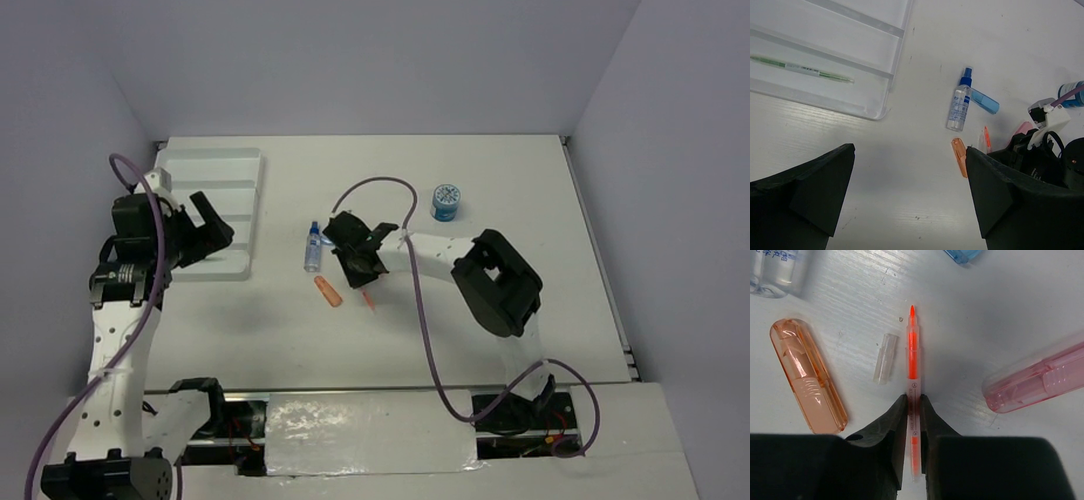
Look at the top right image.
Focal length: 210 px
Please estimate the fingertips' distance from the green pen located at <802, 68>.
26.5 cm

